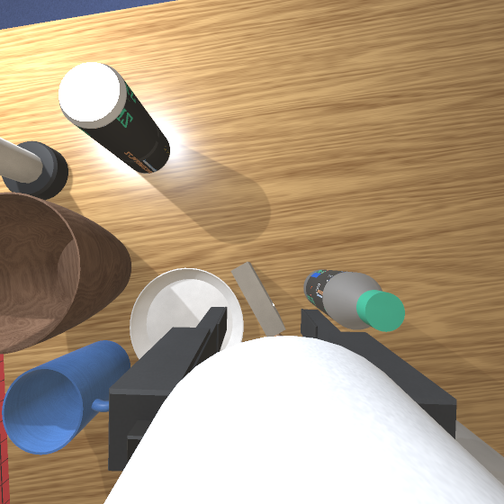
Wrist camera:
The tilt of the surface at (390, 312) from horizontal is 0°.
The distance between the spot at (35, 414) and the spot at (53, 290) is 15.4cm.
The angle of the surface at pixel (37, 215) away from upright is 11°.
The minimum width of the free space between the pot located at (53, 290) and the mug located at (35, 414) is 2.9cm.
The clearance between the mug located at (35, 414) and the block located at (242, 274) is 18.4cm.
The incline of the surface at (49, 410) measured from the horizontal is 87°.
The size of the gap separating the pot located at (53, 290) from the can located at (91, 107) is 8.6cm.
